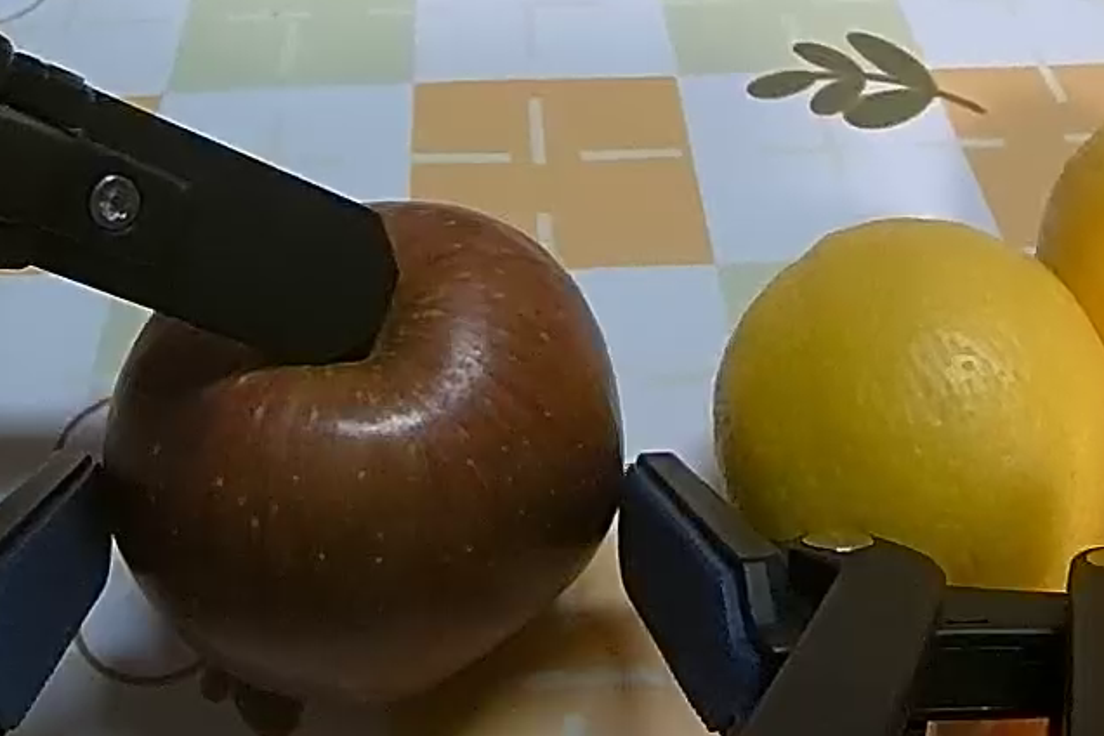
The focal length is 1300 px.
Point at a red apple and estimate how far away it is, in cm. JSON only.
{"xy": [342, 533], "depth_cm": 12.1}
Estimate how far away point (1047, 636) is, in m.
0.084
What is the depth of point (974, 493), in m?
0.132
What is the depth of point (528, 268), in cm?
14.0
